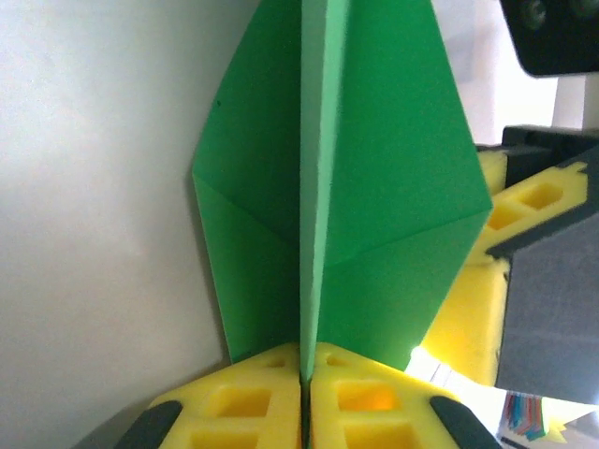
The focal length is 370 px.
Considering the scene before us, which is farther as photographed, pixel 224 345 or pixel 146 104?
pixel 224 345

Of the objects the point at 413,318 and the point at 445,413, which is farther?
the point at 413,318

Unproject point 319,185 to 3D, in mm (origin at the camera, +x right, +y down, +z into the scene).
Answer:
(3, -6, 55)

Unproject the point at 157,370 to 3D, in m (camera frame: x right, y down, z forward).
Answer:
(-0.029, 0.030, 0.075)

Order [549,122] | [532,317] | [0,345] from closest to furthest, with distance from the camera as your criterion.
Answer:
[0,345] < [532,317] < [549,122]

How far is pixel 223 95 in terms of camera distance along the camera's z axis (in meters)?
0.070

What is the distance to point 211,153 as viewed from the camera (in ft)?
0.231

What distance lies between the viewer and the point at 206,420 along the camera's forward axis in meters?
0.060

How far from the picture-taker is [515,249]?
0.251ft

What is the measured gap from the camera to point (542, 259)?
0.252 ft

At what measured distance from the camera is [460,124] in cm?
6.6

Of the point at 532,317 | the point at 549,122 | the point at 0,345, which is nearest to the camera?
the point at 0,345

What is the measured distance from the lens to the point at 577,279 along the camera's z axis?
7.9 cm

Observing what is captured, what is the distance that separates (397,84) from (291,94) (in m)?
0.020

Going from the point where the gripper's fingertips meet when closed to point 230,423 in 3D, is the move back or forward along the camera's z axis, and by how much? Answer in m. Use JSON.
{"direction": "back", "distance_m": 0.034}

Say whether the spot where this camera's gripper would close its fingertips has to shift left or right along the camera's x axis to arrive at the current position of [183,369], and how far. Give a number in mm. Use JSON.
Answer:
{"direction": "left", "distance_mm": 27}

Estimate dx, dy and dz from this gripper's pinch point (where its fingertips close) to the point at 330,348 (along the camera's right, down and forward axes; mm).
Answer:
(6, -6, -9)

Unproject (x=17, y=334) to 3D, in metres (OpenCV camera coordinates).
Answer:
(-0.042, 0.017, 0.055)

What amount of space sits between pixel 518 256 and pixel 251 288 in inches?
2.22

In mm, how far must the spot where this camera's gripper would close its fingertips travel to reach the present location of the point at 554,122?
597

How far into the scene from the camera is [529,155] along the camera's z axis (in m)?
0.118

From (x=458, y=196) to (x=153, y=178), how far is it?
5.8 centimetres

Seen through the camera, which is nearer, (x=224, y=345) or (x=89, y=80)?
(x=89, y=80)

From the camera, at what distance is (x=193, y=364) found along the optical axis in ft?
0.269

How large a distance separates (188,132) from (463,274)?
0.215ft

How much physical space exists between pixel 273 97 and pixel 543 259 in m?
0.065

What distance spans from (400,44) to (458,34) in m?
0.136
